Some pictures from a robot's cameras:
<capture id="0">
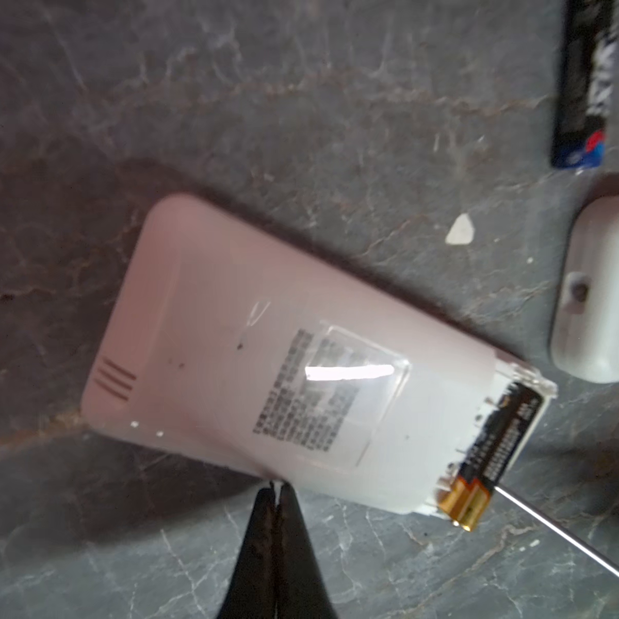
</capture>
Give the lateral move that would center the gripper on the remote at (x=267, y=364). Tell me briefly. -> My estimate is 1 mm left.
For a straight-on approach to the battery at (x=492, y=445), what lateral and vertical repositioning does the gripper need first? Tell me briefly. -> Adjust 63 mm right and 9 mm up.
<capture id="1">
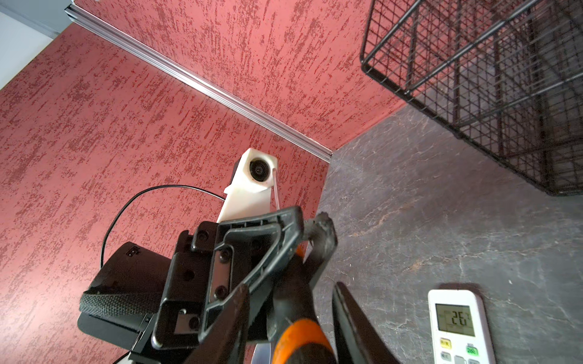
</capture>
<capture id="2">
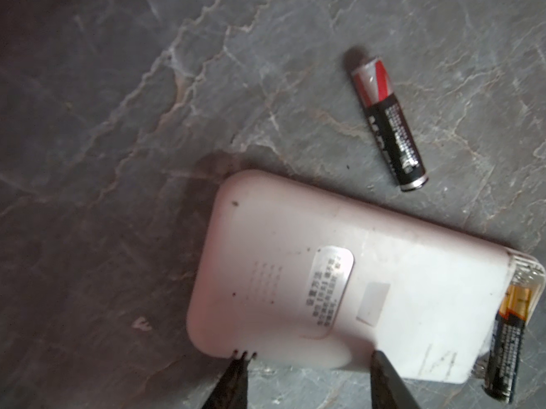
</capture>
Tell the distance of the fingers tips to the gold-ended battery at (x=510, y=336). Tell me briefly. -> That's about 81 mm.
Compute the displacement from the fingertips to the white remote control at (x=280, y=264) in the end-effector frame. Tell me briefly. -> Travel 7 mm left, 37 mm up and 6 mm forward.
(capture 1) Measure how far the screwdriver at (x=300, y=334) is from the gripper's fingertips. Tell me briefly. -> Around 19 mm to the screwdriver at (x=300, y=334).
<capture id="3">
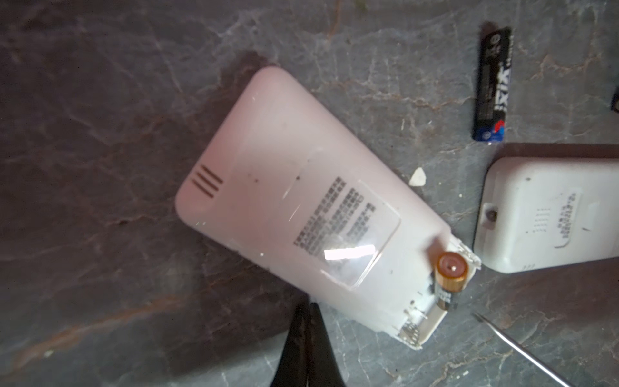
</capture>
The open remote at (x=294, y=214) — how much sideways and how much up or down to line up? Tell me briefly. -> Approximately 3 mm left and 49 mm up.
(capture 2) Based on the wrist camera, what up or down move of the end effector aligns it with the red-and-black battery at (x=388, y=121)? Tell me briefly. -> Looks like 71 mm up.
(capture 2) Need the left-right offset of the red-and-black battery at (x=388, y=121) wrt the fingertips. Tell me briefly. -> Probably 27 mm right.
